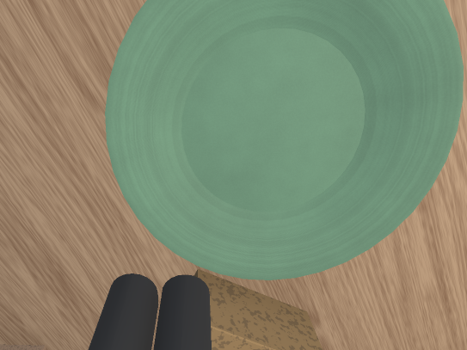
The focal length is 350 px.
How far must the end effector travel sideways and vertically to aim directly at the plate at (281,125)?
0.061 m to the right; 0.016 m up
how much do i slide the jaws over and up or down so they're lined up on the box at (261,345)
0.051 m to the right; 0.108 m down
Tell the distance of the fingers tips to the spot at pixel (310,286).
0.200 m
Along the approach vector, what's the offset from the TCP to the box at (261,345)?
0.081 m
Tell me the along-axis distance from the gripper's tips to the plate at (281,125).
0.138 m
